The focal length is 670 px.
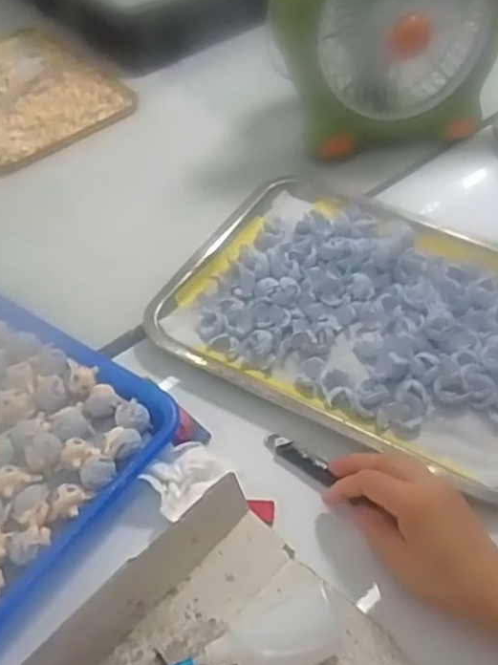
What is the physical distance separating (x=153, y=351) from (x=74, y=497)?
159mm

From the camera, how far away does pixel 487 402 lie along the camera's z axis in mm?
532

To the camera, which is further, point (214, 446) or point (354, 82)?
point (354, 82)

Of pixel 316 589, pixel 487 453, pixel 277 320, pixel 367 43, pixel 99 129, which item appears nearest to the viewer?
pixel 316 589

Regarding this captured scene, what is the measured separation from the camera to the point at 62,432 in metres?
0.519

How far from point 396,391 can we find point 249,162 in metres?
0.366

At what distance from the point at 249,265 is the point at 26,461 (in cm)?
25.4

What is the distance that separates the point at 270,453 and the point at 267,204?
28.3 cm

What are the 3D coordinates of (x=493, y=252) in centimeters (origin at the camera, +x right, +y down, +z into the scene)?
(24.3, -7.9, 65.1)

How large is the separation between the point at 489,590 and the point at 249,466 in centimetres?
19.4

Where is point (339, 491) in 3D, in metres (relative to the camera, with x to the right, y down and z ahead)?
(0.065, 0.113, 0.476)

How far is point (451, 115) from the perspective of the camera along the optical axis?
2.428 ft

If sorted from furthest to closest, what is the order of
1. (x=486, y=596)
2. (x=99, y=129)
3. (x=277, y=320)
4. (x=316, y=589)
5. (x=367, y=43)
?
(x=99, y=129) > (x=367, y=43) > (x=277, y=320) > (x=316, y=589) > (x=486, y=596)

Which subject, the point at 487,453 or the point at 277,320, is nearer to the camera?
the point at 487,453

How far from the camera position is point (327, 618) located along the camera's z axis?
44.2cm

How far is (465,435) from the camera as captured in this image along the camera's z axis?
1.734 ft

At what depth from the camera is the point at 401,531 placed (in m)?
0.434

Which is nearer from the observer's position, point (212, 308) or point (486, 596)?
point (486, 596)

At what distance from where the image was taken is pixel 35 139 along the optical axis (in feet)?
2.591

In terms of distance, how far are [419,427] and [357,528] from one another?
100 mm

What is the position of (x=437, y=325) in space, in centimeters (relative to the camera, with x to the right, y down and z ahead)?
(16.3, -0.6, 56.9)

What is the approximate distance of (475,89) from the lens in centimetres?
72.2

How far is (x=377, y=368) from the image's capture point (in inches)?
22.03
